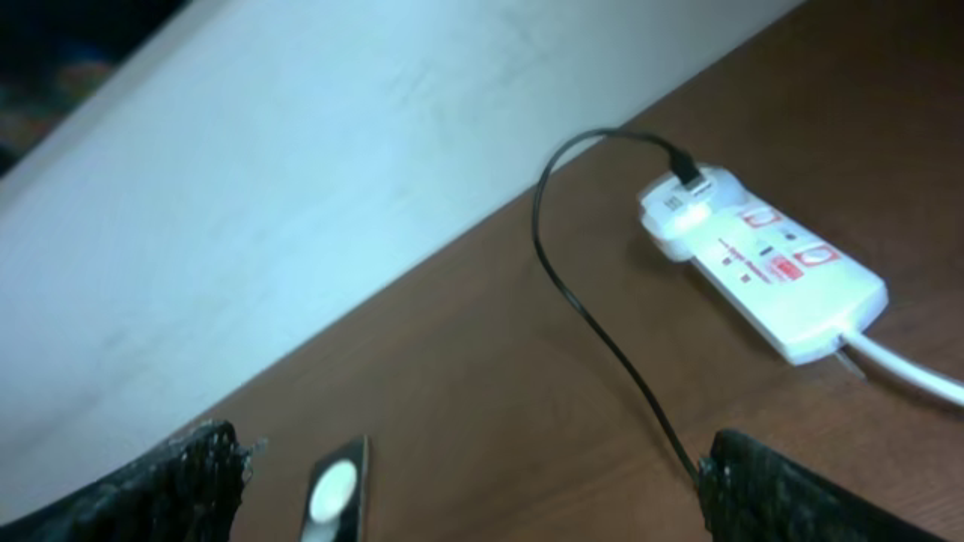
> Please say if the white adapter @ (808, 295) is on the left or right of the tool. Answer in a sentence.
To line up with the white adapter @ (808, 295), the gripper must shift right.
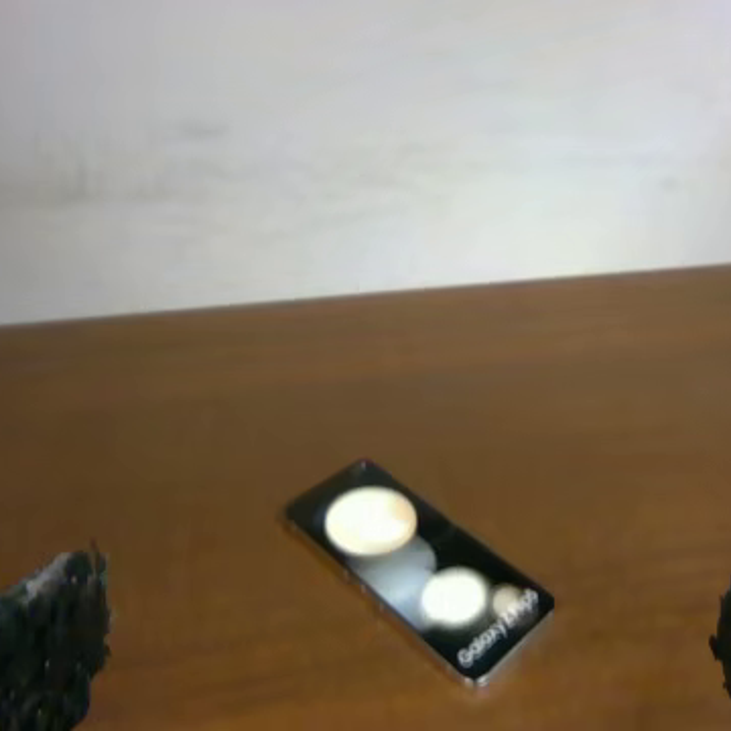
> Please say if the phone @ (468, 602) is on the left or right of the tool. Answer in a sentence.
To line up with the phone @ (468, 602), the gripper must shift right.
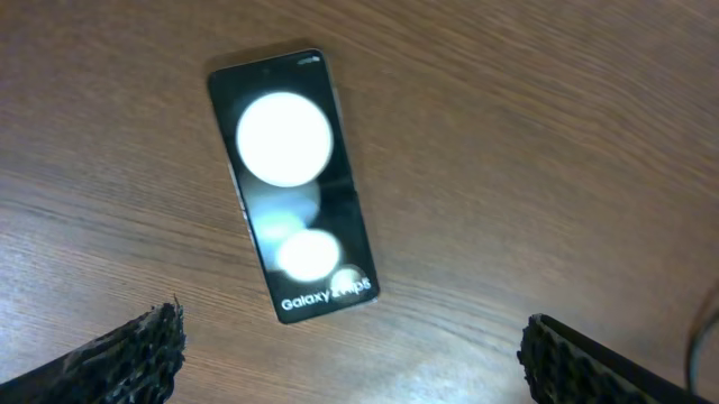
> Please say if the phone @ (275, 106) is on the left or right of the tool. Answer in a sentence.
To line up with the phone @ (275, 106), the gripper must shift left.
